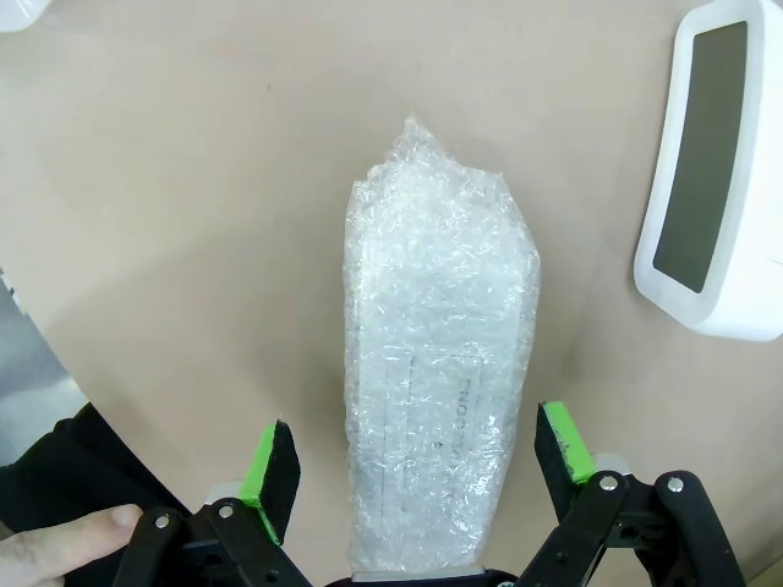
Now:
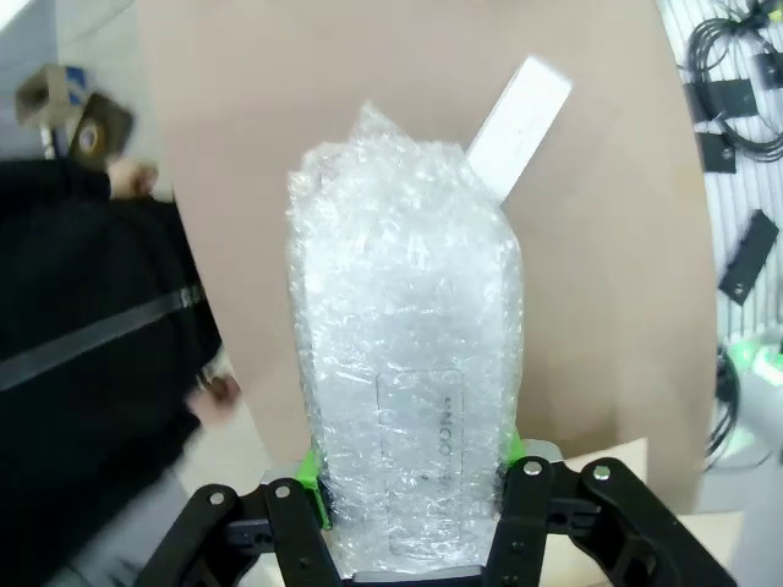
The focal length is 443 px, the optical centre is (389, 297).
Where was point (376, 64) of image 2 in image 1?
[382, 94]
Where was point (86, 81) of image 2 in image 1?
hidden
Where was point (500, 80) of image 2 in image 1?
[654, 53]
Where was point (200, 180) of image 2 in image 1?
[149, 426]
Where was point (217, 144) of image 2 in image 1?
[142, 364]
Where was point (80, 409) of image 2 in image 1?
out of view
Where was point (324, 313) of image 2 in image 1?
moved
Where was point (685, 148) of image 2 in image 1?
out of view
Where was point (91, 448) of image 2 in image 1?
out of view
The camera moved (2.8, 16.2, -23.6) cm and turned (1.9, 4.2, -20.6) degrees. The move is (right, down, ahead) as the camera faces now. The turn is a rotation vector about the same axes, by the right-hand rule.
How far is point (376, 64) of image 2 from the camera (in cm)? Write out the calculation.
Same point in image 1: (382, 94)
Lens distortion: too large to triangulate
Depth by eye: about 41.5 cm
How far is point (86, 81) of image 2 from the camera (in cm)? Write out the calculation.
Same point in image 1: hidden, so can't triangulate
Depth by eye: about 135.0 cm
